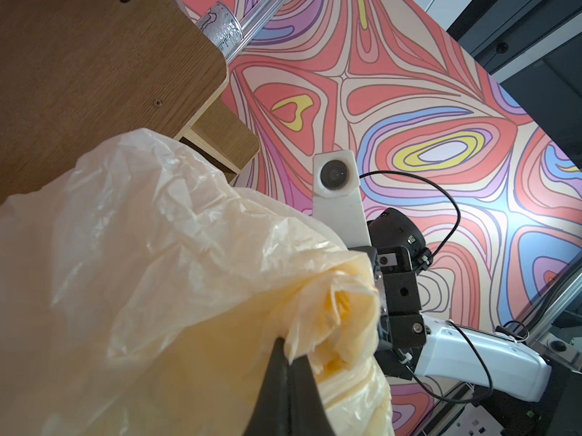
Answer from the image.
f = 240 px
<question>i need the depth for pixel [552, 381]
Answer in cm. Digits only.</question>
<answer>30.2</answer>
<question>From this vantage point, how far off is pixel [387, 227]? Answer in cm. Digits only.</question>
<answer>26.5</answer>
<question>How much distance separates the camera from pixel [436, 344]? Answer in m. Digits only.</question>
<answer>0.275</answer>
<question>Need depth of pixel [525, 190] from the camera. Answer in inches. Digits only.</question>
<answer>25.2</answer>
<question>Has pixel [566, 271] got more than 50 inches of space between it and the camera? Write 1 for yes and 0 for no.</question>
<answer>0</answer>
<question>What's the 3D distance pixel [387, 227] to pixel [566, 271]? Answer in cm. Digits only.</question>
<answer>72.9</answer>
